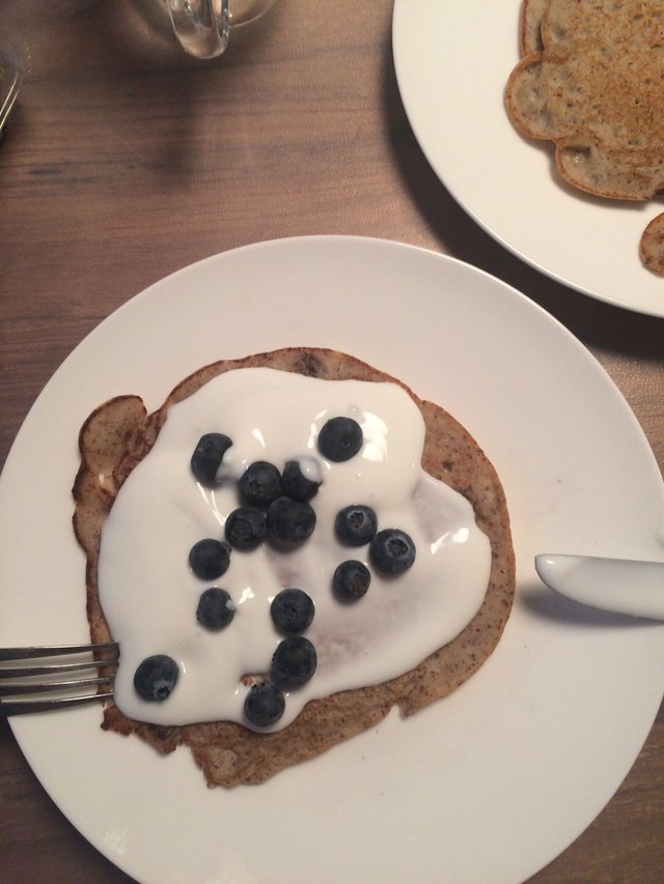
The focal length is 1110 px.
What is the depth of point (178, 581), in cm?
41.3
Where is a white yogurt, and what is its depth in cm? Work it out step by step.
Position in the image: (260, 573)
Edges: (105, 610), (450, 489)
Apparent size = sqrt((450 - 105)^2 + (610 - 489)^2) = 366 px
Physical size: about 13.9 cm
Distance = focal length * physical size / apparent size = 1110 * 13.9 / 366 = 42.2 cm
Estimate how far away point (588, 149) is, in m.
0.46
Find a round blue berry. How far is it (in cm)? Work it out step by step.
Position in the image: (294, 662)
Edges: (279, 686), (307, 638)
Apparent size = sqrt((307 - 279)^2 + (686 - 638)^2) = 56 px
Physical size: about 2.0 cm
Distance = focal length * physical size / apparent size = 1110 * 2.0 / 56 = 39.6 cm
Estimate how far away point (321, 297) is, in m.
0.45
